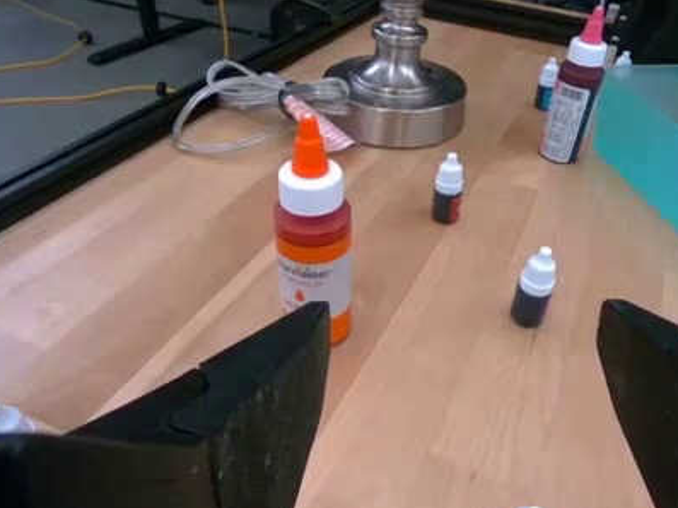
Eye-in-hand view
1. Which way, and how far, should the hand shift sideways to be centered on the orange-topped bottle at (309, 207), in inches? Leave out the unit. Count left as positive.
2.2
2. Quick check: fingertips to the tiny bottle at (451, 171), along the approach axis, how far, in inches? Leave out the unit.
10.0
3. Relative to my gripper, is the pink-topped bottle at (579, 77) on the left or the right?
right
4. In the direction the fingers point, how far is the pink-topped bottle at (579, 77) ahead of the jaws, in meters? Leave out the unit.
0.330
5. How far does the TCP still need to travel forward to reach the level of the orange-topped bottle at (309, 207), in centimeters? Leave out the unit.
12.5
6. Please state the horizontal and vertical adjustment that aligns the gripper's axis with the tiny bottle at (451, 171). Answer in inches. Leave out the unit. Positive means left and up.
-0.4, -1.2
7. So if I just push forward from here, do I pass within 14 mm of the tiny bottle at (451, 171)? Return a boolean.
false
